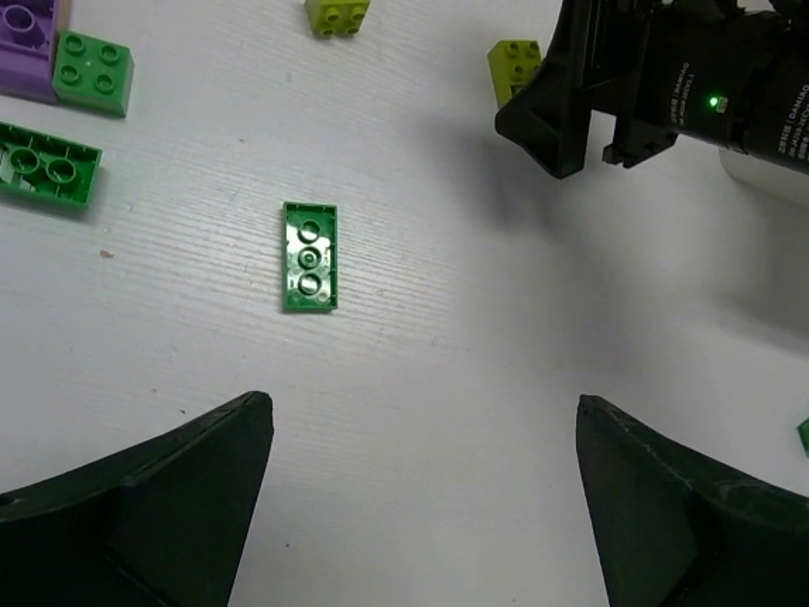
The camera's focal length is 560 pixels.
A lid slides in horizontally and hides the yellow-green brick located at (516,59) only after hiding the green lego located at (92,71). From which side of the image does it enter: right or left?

left

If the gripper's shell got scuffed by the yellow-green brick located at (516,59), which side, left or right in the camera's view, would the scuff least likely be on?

left

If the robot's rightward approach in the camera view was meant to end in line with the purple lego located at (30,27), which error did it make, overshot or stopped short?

overshot

